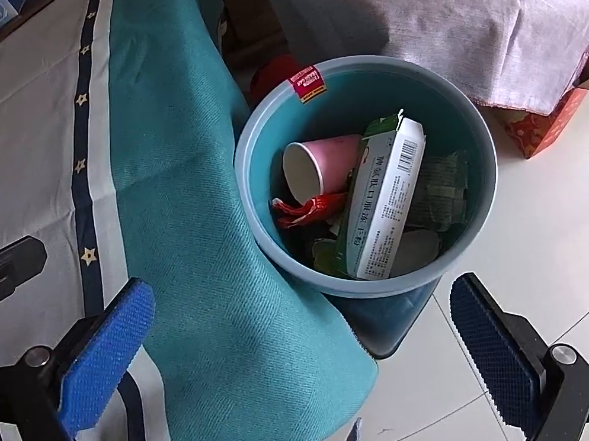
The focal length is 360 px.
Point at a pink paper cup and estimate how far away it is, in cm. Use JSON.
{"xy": [319, 167], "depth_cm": 35.7}
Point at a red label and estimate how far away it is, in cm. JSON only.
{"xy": [309, 84], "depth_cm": 36.0}
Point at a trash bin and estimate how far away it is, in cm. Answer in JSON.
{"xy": [368, 89], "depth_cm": 37.5}
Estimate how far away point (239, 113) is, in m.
0.39
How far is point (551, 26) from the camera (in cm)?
35.0
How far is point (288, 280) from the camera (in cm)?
27.1
